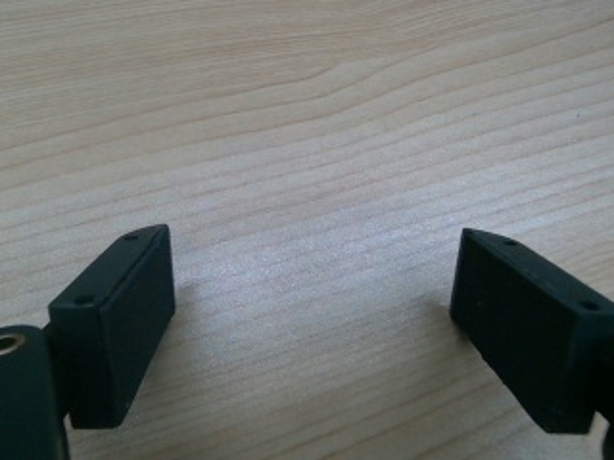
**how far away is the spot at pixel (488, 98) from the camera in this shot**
around 15.6 centimeters

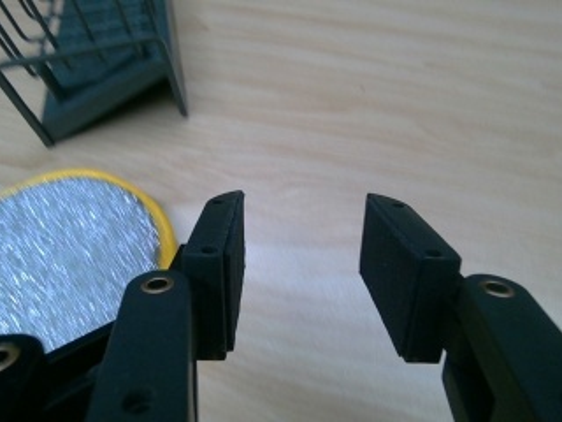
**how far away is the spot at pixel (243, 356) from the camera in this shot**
around 16.9 centimeters

